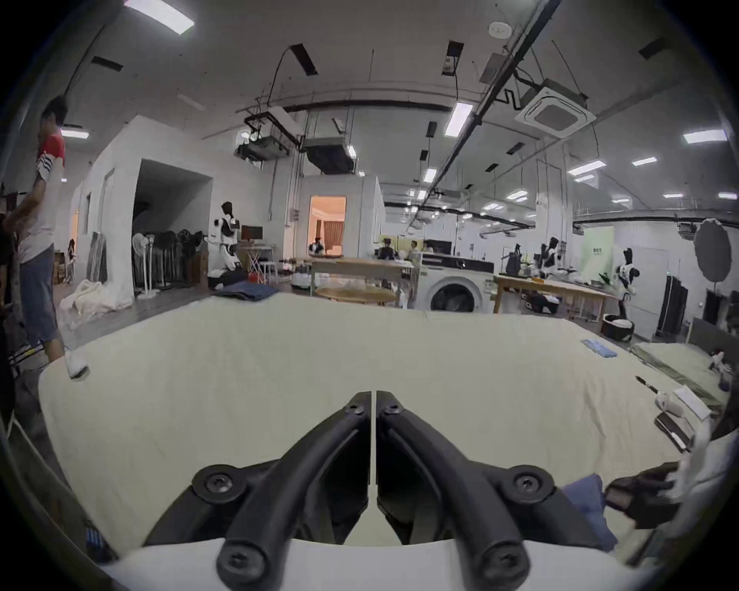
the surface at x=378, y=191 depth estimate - 6.65 m
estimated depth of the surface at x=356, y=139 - 6.93 m
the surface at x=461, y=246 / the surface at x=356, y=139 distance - 5.75 m
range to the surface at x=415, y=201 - 8.45 m
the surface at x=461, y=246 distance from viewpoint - 7.92 m
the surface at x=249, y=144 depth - 4.18 m
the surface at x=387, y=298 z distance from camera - 1.90 m
